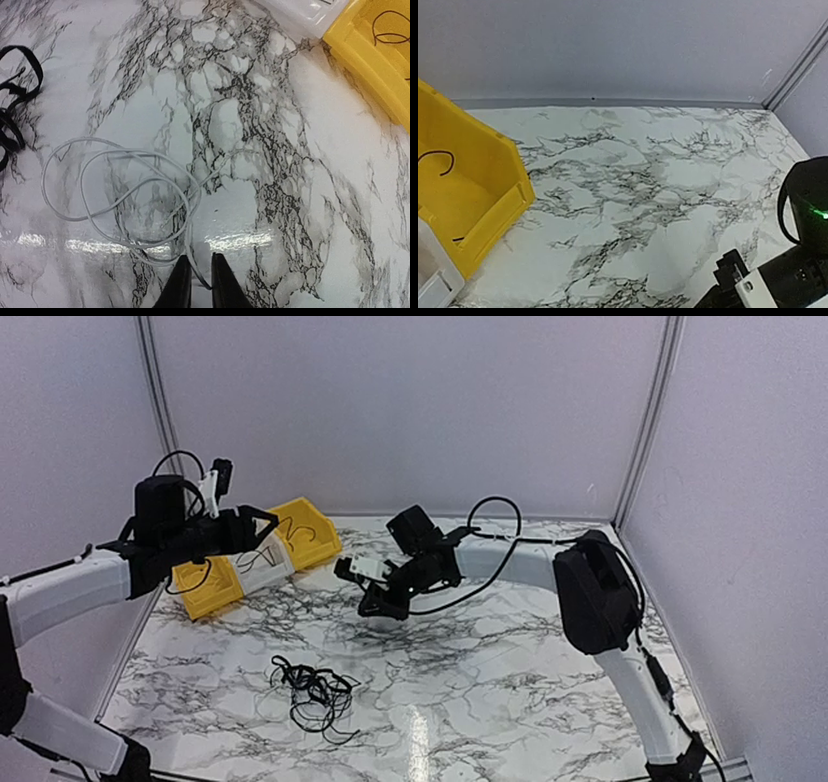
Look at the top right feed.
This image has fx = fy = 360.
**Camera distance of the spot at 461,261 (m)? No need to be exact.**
0.27 meters

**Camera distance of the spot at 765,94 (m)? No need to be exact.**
0.88 meters

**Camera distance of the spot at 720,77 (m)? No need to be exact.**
0.73 meters

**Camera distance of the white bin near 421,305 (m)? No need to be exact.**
0.23 meters

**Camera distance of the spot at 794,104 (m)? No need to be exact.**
0.87 meters

